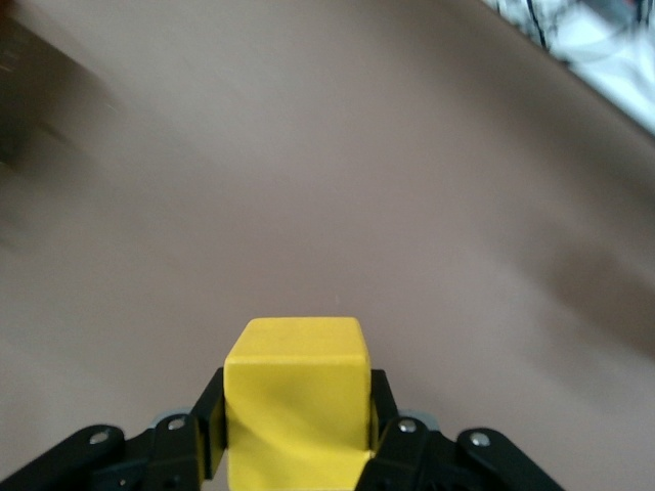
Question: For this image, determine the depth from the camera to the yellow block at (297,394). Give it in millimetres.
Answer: 130

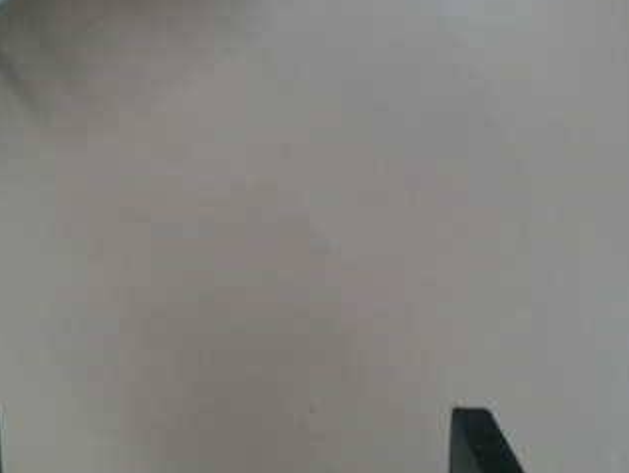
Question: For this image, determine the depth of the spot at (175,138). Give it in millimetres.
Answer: 519

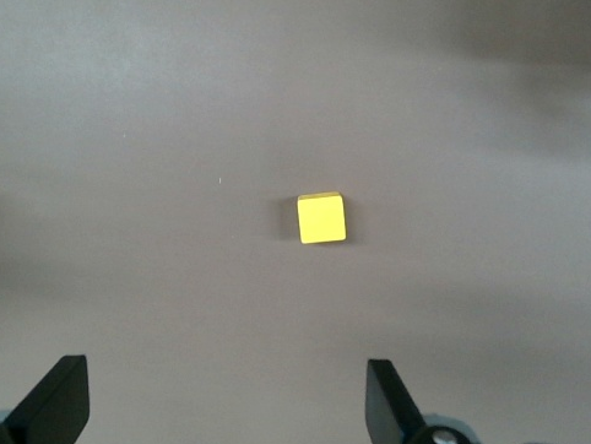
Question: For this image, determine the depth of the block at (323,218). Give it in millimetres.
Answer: 528

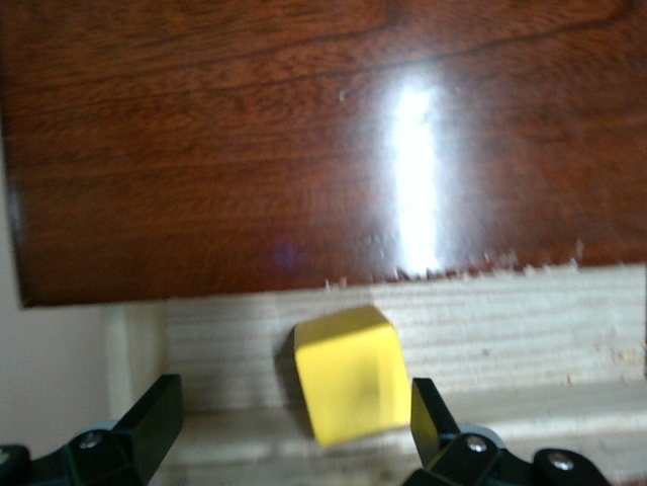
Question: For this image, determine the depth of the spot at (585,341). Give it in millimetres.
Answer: 243

